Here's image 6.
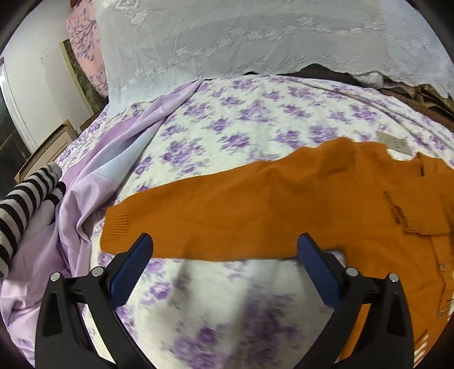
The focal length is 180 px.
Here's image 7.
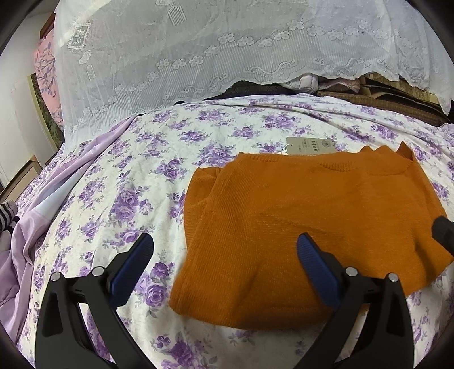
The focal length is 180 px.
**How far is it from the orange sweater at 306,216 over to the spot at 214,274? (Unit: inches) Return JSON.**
{"estimate_in": 3.7}

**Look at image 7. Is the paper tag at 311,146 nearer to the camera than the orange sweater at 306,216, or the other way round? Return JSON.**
{"estimate": "orange sweater"}

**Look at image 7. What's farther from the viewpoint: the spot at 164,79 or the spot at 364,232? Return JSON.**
{"estimate": "spot at 164,79"}

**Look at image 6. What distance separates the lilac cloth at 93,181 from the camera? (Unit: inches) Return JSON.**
{"estimate_in": 8.2}

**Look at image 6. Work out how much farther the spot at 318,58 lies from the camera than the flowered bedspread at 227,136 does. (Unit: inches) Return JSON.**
{"estimate_in": 4.2}

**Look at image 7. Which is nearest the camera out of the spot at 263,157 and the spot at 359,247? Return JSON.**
{"estimate": "spot at 359,247"}

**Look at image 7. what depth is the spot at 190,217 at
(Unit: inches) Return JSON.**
{"estimate_in": 6.4}

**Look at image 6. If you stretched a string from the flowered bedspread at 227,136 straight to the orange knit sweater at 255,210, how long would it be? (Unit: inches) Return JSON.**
{"estimate_in": 6.3}

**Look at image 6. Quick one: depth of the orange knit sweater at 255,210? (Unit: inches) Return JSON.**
{"estimate_in": 6.4}

